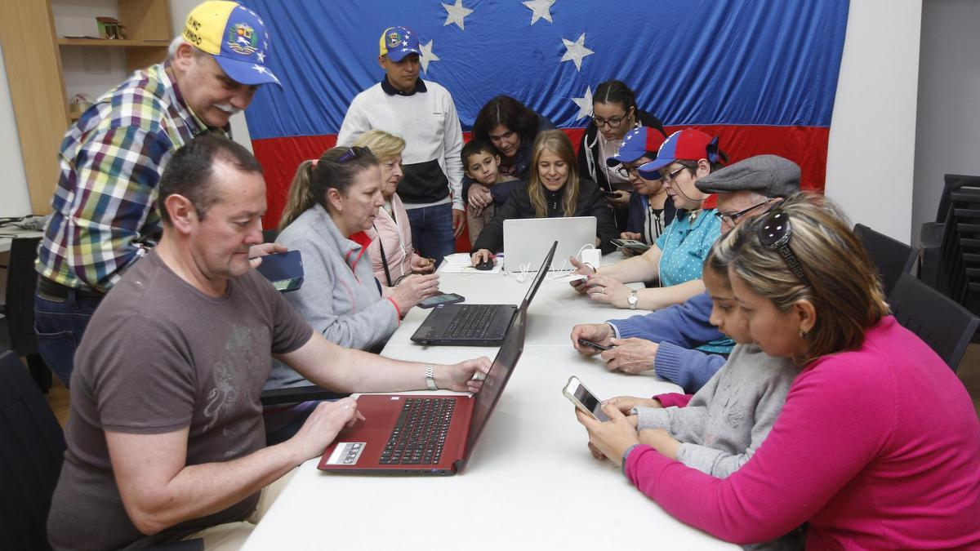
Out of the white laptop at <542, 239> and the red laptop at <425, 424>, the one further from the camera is the white laptop.
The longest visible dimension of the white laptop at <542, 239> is 0.31 m.
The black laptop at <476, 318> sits 2.58 m from the camera.
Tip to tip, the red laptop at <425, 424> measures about 0.46 m.
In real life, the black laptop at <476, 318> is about 0.43 m long.
